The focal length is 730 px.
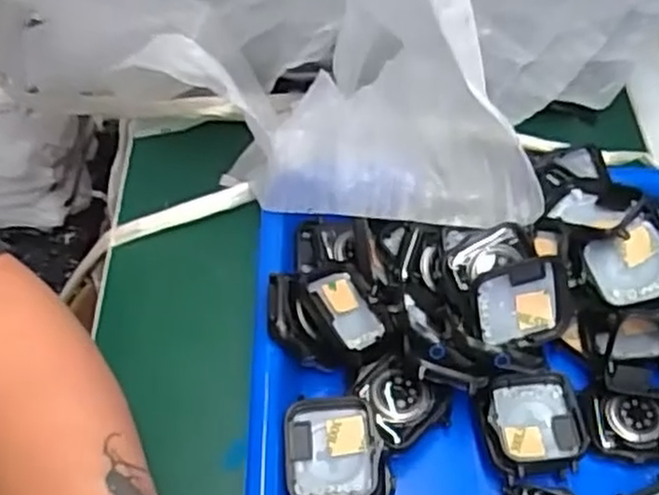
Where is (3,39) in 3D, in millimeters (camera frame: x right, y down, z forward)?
(-189, -117, 465)

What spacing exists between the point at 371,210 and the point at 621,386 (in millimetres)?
136

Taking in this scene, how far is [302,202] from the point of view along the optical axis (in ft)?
1.119

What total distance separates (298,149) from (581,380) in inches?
6.78

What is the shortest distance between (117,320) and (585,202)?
24.5 cm

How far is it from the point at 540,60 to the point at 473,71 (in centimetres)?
10.2

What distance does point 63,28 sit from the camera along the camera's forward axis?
41.2 centimetres

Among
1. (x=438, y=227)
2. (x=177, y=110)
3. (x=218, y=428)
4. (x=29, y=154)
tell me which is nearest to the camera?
(x=438, y=227)

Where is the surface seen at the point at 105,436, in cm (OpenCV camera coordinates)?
(-7.7, 6.6, 25.0)

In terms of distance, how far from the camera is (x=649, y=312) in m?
0.305

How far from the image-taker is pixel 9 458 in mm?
243

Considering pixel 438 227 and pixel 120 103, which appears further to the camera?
pixel 120 103

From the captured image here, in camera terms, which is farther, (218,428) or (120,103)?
(120,103)

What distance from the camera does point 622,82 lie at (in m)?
0.424

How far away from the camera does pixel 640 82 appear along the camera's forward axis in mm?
427

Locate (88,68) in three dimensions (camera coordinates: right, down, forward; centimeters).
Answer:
(-13.1, -9.5, 43.2)

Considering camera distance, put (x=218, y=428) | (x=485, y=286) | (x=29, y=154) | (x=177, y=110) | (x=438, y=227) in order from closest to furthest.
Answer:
(x=485, y=286) < (x=438, y=227) < (x=218, y=428) < (x=177, y=110) < (x=29, y=154)

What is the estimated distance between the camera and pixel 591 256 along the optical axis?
0.337 metres

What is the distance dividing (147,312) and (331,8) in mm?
181

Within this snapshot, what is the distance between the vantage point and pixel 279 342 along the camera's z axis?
1.024 ft

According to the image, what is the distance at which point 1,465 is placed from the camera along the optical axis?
0.802 ft

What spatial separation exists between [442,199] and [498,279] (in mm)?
49

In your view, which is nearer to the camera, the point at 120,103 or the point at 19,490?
the point at 19,490
